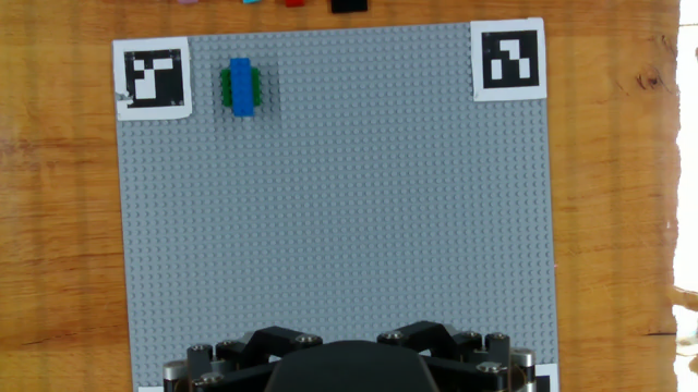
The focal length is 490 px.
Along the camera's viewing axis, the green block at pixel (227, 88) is forty-four centimetres out.
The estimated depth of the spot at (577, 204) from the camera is forty-four centimetres.
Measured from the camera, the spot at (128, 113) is forty-four centimetres away.
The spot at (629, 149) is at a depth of forty-four centimetres.
